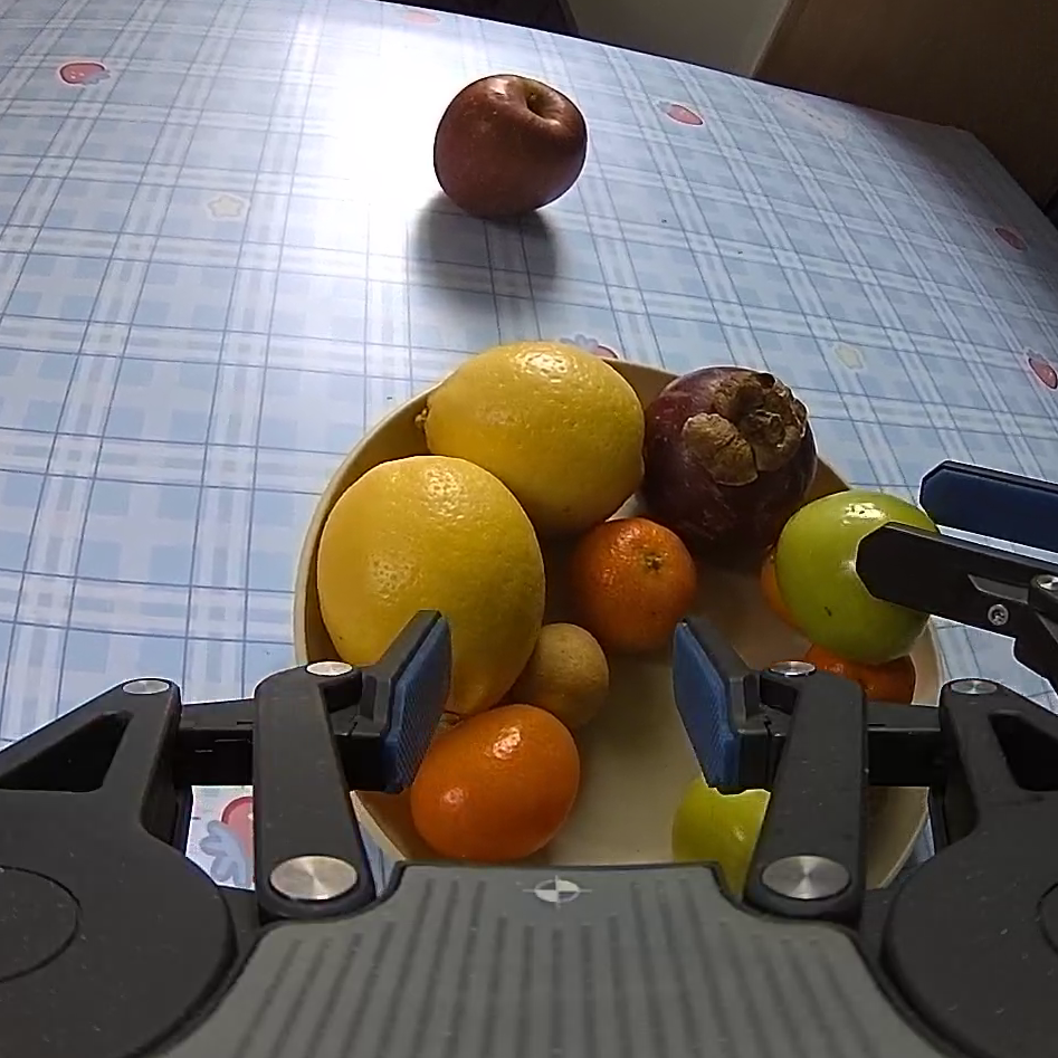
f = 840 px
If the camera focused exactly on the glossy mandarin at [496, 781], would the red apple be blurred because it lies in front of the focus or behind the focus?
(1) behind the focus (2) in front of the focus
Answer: 1
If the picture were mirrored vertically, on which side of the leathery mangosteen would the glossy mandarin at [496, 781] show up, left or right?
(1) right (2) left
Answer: 2
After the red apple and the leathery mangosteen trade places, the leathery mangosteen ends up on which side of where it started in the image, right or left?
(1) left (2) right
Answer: 1
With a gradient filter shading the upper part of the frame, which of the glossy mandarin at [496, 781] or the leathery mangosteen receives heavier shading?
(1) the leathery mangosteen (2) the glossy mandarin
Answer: 1
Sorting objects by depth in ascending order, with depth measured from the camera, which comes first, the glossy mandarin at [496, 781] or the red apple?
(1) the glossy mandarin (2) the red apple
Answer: 1
